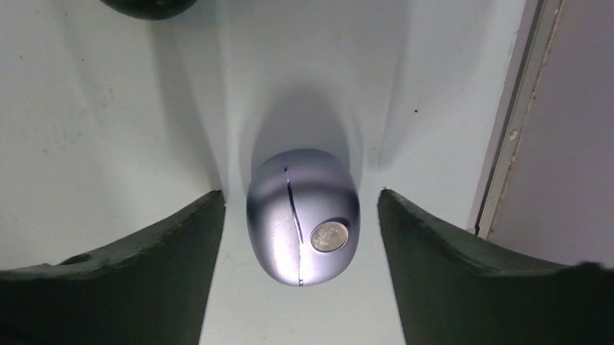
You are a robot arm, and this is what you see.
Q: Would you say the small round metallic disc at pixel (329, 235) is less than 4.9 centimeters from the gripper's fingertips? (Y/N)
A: Y.
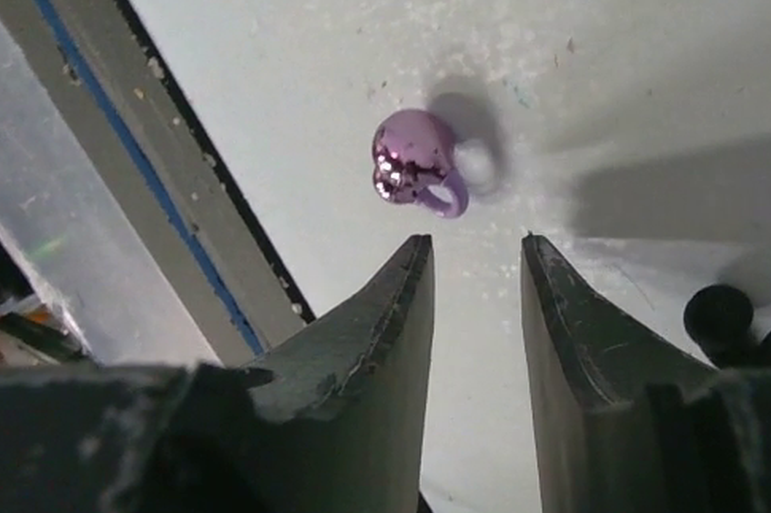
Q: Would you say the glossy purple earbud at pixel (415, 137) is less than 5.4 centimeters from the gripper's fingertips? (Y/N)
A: Y.
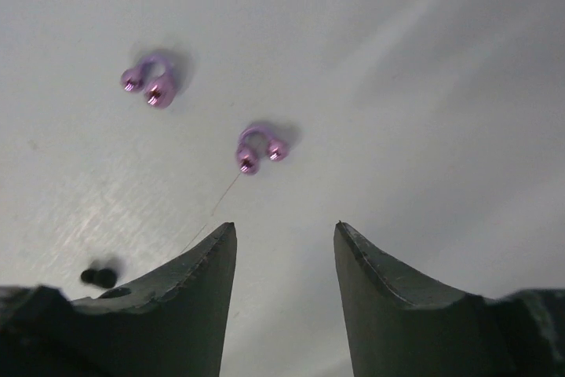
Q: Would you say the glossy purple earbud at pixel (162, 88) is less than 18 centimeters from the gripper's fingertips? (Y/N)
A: Y.
